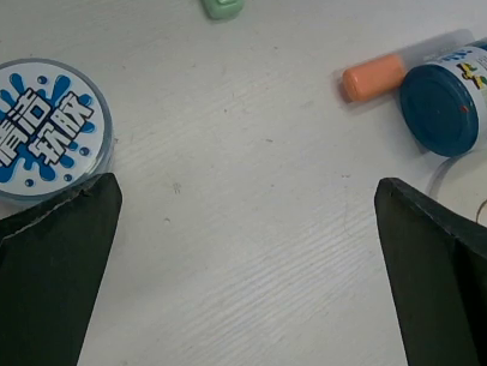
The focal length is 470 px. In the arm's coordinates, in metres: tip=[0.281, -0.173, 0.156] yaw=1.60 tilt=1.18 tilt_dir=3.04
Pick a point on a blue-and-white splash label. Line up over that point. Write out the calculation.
Blue-and-white splash label: at (34, 130)
Going straight down, the gripper lands at: (183, 222)
Gap right in the picture ≈ -0.075 m
Gap up in the picture ≈ 0.031 m
Picture right, in the arm's axes = (cos(yaw), sin(yaw)) = (cos(1.60), sin(1.60)) = (-0.029, 1.000)
Picture up, in the arm's axes = (-sin(yaw), cos(yaw)) = (-1.000, -0.029)
Move = gap right · picture right + gap up · picture up = -0.075 · (-0.029, 1.000) + 0.031 · (-1.000, -0.029) = (-0.029, -0.076) m
Goal = tip + move = (0.281, -0.173) + (-0.029, -0.076) = (0.252, -0.249) m
Distance to move = √((-0.029)² + (-0.076)²) = 0.081 m
Lined up already (within 0.02 m)? 0.081 ≥ 0.02, so no
